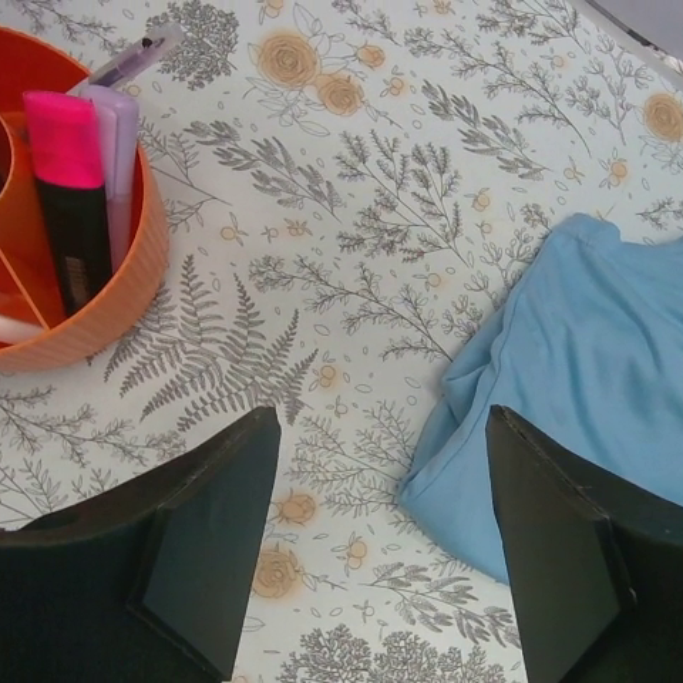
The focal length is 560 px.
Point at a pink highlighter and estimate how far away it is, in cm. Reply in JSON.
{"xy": [61, 120], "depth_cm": 21.3}
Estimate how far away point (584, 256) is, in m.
0.37
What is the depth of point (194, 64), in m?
0.36
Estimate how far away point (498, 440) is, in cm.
13.7
